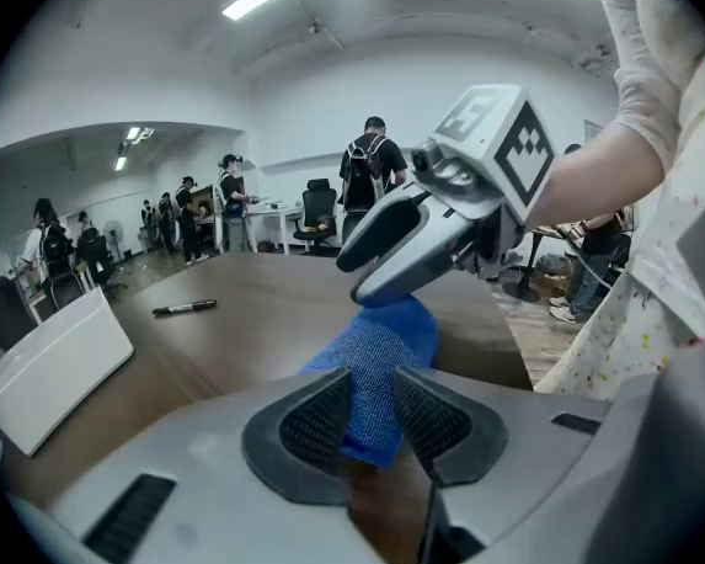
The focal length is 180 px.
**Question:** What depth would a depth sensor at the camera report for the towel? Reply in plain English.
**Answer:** From the look of it, the towel is 11.3 centimetres from the camera.

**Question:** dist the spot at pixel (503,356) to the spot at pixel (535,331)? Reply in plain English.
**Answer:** The vector from the spot at pixel (503,356) to the spot at pixel (535,331) has a length of 167.4 centimetres.

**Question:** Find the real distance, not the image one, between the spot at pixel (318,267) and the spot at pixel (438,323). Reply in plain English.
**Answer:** The estimated distance from the spot at pixel (438,323) to the spot at pixel (318,267) is 29.2 centimetres.

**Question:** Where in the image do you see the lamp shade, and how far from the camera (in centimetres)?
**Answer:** I'd need a view that shows the lamp shade, and this one doesn't.

